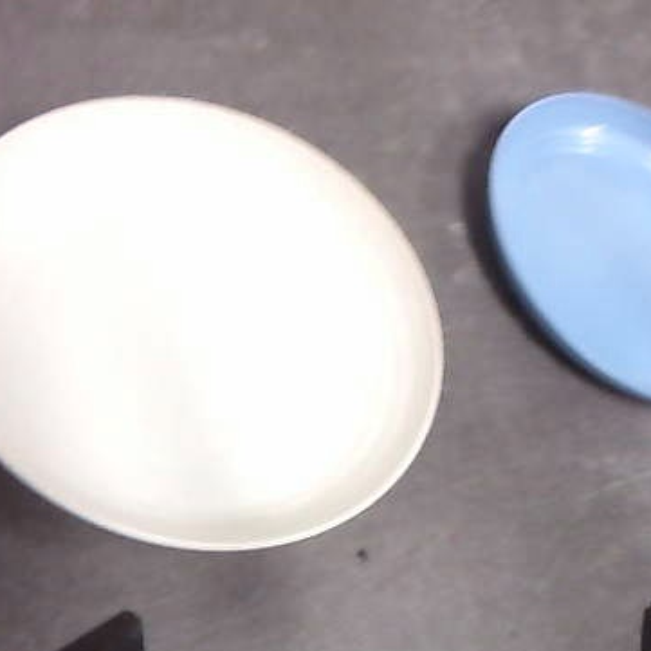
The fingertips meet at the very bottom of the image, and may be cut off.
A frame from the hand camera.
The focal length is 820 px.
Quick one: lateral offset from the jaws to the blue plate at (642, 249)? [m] right 0.14 m
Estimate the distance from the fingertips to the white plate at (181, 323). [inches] 10 in
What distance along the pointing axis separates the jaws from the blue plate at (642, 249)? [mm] 379 mm
